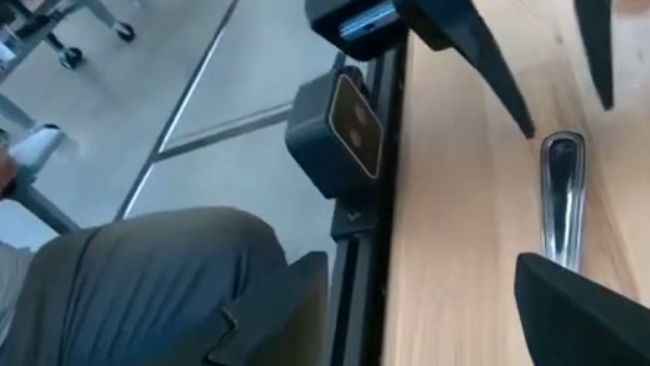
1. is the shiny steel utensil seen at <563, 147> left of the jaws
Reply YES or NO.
NO
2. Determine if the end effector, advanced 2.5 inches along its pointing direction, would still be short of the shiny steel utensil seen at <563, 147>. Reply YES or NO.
YES
